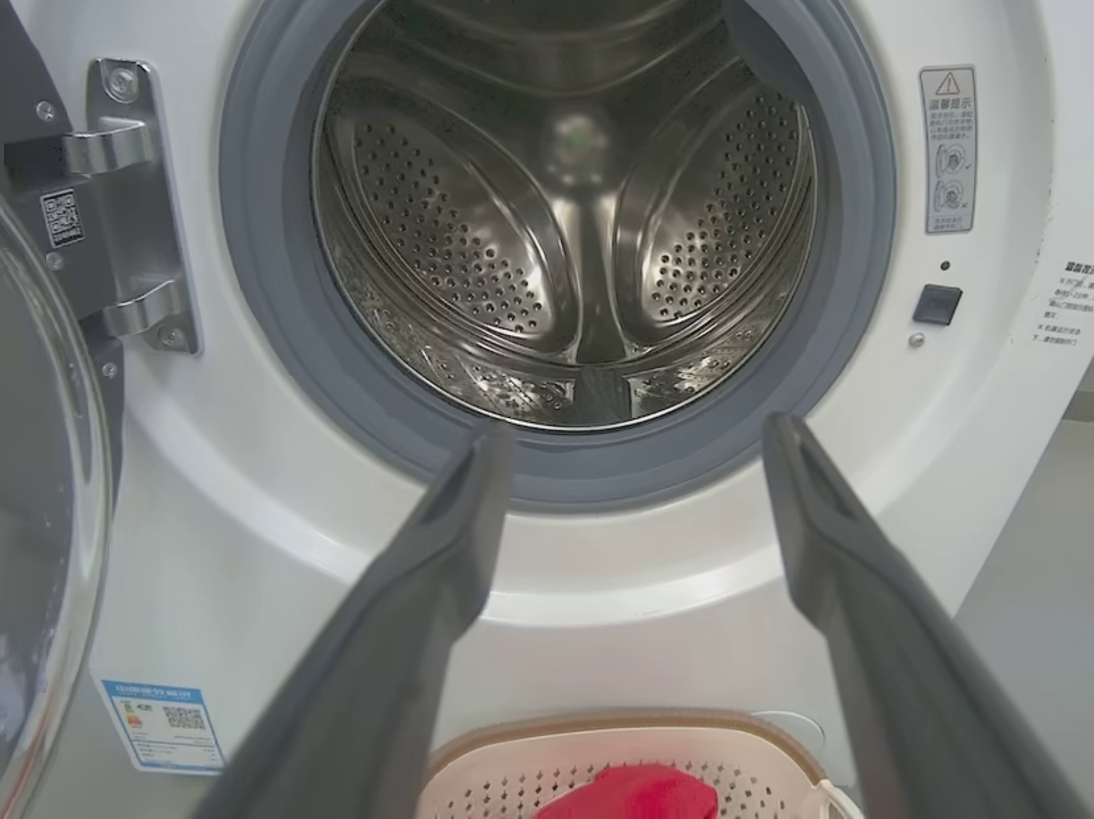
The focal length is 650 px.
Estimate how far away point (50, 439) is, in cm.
18.5
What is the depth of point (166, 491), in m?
0.360
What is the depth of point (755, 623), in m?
0.446
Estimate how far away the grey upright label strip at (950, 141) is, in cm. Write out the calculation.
Actual size ≈ 8.3 cm
Edge pixels: (947, 68), (954, 234)
Size in pixels = √((954 - 947)² + (234 - 68)²) = 166 px
Depth = focal length × actual size / size in pixels = 650 × 8.3 / 166 = 32.5 cm
